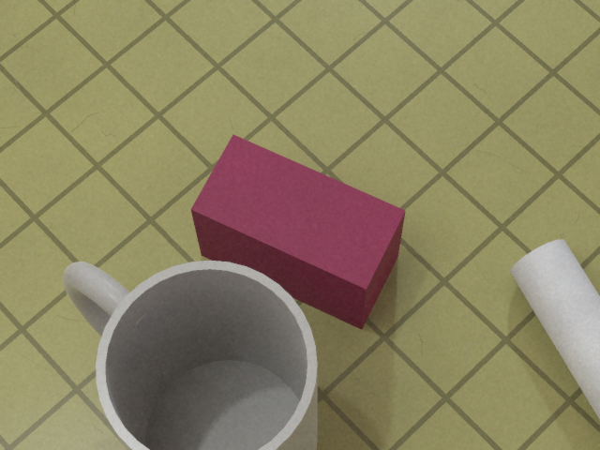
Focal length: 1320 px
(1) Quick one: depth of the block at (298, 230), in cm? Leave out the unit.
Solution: 48.9
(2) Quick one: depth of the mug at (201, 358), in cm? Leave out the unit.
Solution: 50.9
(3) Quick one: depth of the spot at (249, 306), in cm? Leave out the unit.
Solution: 44.8
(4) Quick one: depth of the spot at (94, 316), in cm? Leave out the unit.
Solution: 48.3
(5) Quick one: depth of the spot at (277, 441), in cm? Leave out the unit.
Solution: 40.0
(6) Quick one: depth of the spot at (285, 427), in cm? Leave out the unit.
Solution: 40.1
